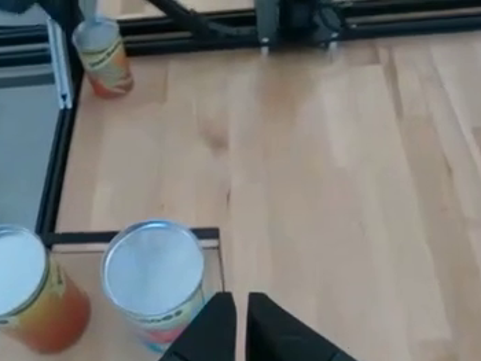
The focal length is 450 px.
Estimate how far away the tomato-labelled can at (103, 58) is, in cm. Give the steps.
Real size: about 6.2 cm
Edges: (83, 64), (124, 52)
Size in pixels = sqrt((124 - 83)^2 + (64 - 52)^2) = 43 px
Distance = focal length * real size / size in pixels = 450 * 6.2 / 43 = 64.9 cm
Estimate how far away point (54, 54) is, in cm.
68.0
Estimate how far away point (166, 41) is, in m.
0.741
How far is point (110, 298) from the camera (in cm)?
28.4
